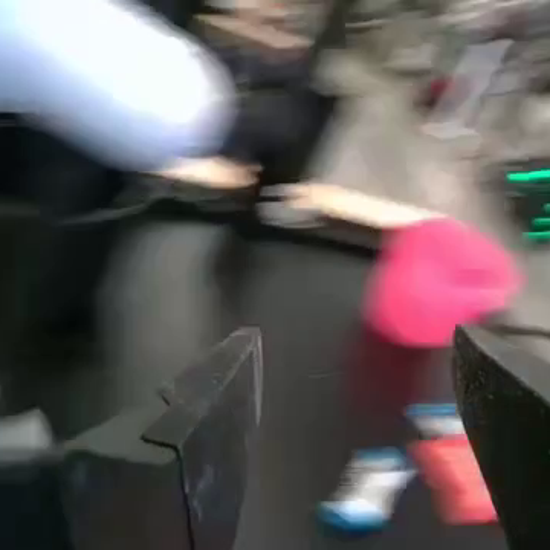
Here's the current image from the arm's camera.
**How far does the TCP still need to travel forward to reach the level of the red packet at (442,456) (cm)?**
30.7 centimeters

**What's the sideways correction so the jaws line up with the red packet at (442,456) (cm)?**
right 12.5 centimeters

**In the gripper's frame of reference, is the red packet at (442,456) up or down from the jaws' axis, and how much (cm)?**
down 29.6 centimeters

